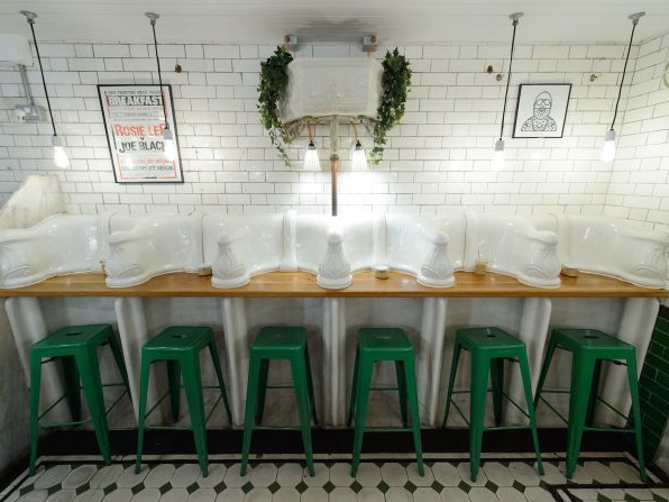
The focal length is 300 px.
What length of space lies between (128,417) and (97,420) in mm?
542

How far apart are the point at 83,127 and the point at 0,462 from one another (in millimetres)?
2643

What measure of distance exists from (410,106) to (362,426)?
2.59 metres

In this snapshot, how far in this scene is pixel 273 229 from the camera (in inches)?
99.7

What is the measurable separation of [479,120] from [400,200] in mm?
990

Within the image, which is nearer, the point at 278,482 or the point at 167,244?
the point at 278,482

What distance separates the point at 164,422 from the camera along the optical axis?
254 centimetres

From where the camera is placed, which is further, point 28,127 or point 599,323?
point 28,127

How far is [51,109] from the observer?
8.92ft

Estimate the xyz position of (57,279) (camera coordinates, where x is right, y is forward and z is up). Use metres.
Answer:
(-2.11, 2.35, -0.21)

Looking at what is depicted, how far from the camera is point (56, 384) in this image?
2.41m

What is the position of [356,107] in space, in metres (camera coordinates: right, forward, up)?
(0.16, 2.11, 1.02)

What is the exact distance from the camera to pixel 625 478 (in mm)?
2006

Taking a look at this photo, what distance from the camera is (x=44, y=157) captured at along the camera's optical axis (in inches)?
112

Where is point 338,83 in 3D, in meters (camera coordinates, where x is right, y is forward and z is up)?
(0.03, 2.07, 1.16)

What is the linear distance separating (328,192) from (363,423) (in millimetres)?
1931

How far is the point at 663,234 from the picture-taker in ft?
6.46

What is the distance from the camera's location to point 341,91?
2079 mm

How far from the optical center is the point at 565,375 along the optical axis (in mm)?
2479

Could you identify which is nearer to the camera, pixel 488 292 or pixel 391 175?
pixel 488 292

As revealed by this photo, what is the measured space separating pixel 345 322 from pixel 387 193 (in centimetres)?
131
